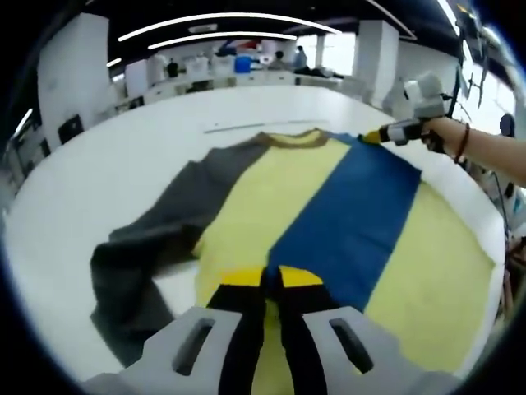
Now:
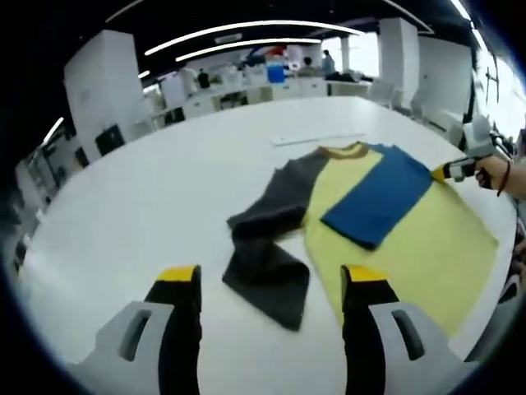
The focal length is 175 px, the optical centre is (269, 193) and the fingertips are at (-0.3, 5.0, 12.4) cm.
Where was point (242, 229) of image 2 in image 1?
[104, 256]
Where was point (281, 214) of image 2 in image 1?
[160, 235]
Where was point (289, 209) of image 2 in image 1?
[174, 228]
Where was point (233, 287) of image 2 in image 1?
[104, 334]
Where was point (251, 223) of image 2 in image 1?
[114, 247]
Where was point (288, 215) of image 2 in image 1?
[168, 237]
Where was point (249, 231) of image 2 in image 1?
[113, 260]
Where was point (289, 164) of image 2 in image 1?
[210, 155]
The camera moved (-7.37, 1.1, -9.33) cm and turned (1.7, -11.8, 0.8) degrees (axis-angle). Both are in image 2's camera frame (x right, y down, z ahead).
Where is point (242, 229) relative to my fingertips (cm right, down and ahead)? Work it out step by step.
Same point in image 1: (104, 256)
Lens distortion: too large to triangulate
Depth by eye ≈ 19.4 cm
Right of the camera = (x − centre x) × depth ÷ focal length = (242 − 269) × 19.4 ÷ 175 = -3.0 cm
Down from the camera = (y − centre y) × depth ÷ focal length = (229 − 193) × 19.4 ÷ 175 = 4.0 cm
Offset = (right, down, depth) − fingertips = (-3.0, 4.0, 19.4) − (-0.3, 5.0, 12.4) = (-2.7, -1.0, 7.0) cm
Would the fingertips close on that exact spot? no
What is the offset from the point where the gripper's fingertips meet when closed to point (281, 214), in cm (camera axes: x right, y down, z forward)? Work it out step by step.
Same point in image 1: (160, 235)
Lens distortion: too large to triangulate
Depth by eye ≈ 21.4 cm
Right of the camera = (x − centre x) × depth ÷ focal length = (281 − 269) × 21.4 ÷ 175 = 1.5 cm
Down from the camera = (y − centre y) × depth ÷ focal length = (214 − 193) × 21.4 ÷ 175 = 2.6 cm
Offset = (right, down, depth) − fingertips = (1.5, 2.6, 21.4) − (-0.3, 5.0, 12.4) = (1.8, -2.4, 9.0) cm
Would the fingertips close on that exact spot? no
